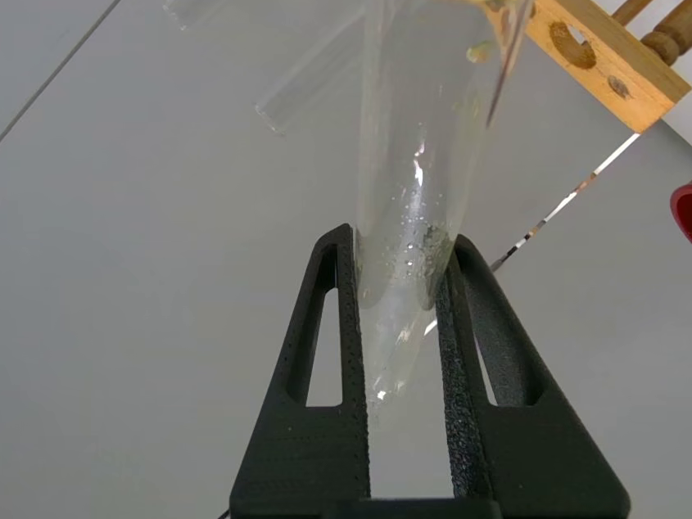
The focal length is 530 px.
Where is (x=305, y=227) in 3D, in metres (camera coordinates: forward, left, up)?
(0.434, 0.033, 0.026)

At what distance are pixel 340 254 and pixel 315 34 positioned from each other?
360 millimetres

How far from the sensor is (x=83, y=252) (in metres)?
0.48

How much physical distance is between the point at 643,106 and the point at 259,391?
1.166 feet

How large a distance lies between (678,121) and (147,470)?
0.51 metres

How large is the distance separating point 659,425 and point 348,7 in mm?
398

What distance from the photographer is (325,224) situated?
1.413 ft

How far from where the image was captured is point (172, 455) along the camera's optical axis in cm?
46.4

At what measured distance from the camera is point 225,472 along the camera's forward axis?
45.5 cm

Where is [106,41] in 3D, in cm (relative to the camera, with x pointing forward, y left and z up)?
(47.0, 21.4, 19.4)

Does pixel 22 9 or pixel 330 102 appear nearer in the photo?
pixel 330 102

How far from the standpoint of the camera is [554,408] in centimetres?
8.0

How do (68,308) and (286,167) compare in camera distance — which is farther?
(68,308)

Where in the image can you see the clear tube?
(420,135)

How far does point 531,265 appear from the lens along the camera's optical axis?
39.7cm

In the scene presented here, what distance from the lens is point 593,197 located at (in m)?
0.39

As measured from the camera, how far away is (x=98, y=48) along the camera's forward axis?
471 millimetres

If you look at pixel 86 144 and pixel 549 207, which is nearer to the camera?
pixel 549 207
